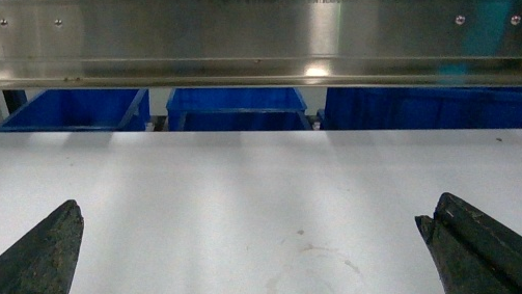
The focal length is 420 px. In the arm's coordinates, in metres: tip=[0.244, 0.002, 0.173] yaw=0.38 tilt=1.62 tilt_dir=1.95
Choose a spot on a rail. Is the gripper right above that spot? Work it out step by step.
Rail: pixel (214, 38)
Where the gripper would land: below the image
Error right in the image ~ -0.019 m
Error up in the image ~ 0.350 m
Image right, in the arm's axes = (cos(yaw), sin(yaw)) = (cos(0.38), sin(0.38)) = (0.929, 0.371)
Image up, in the arm's axes = (-sin(yaw), cos(yaw)) = (-0.371, 0.929)
Move = error right * image right + error up * image up = -0.019 * (0.929, 0.371) + 0.350 * (-0.371, 0.929) = (-0.148, 0.318) m
Target = tip + move = (0.244, 0.002) + (-0.148, 0.318) = (0.096, 0.320) m
Distance to move = sqrt((-0.148)**2 + 0.318**2) = 0.351 m
Lined up (within 0.02 m)? 0.351 >= 0.02, so no
